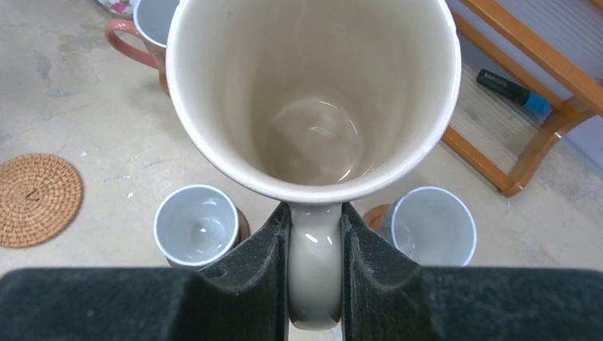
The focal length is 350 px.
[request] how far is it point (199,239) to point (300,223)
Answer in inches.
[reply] 9.8 inches.
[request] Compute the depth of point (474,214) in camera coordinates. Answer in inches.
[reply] 17.0 inches.
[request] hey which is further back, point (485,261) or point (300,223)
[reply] Point (485,261).
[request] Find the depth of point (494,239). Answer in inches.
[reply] 16.7 inches.
